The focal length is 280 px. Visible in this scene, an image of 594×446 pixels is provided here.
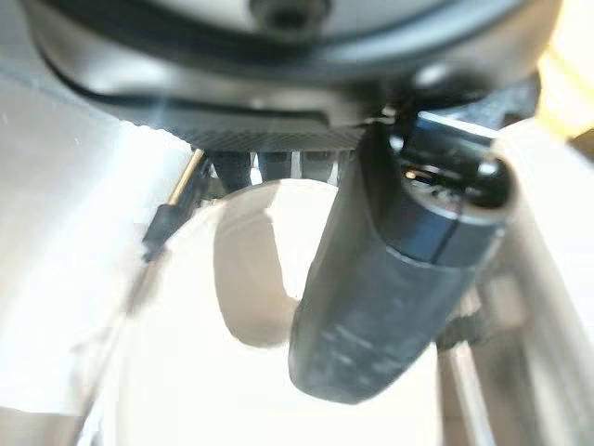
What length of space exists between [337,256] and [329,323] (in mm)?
18

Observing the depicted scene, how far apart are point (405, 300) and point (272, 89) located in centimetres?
4.9

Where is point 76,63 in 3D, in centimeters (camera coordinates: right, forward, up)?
(-4.0, 4.7, 2.9)

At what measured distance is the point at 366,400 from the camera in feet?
0.271

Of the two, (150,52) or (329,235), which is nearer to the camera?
(150,52)

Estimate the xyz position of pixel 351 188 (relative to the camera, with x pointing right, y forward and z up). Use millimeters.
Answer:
(9, 60, 10)

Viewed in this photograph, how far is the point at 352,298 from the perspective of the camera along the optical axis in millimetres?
63

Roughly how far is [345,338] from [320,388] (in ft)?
0.090

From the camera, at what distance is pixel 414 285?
2.19 inches

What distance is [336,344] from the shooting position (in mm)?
71

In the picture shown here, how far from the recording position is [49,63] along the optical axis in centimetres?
5.0

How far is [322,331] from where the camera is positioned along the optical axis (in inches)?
2.86

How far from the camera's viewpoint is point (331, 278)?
0.223ft

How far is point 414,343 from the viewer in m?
0.065

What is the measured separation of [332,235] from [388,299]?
0.019 metres

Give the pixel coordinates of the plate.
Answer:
(232,373)

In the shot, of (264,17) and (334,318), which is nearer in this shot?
(264,17)
